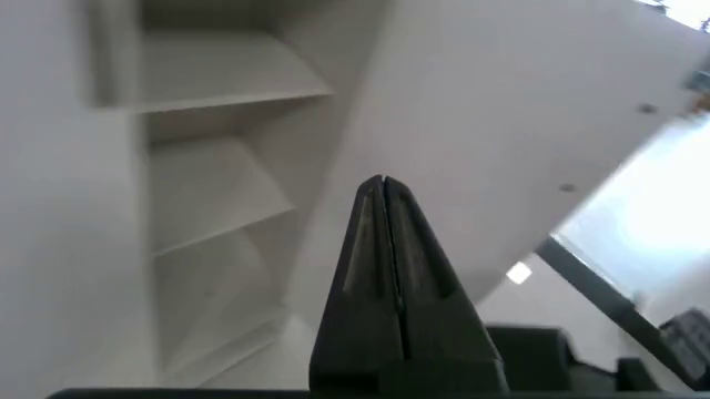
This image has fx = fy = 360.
<question>What depth would a depth sensor at the camera report for point (113, 105) in cm? A rough figure will do. Spell it out.</question>
<answer>Twenty-six centimetres.</answer>
<question>What's the depth of point (82, 22) in this frame in cm? A rough figure will do. Spell it out.</question>
<answer>Twenty-two centimetres.</answer>
<question>What depth would a depth sensor at the camera report for point (38, 108) in cm? A rough figure will do. Spell it out.</question>
<answer>Twenty-two centimetres.</answer>
<question>the depth at point (51, 268) in cm? A rough figure will do. Spell it out.</question>
<answer>Twenty-nine centimetres.</answer>
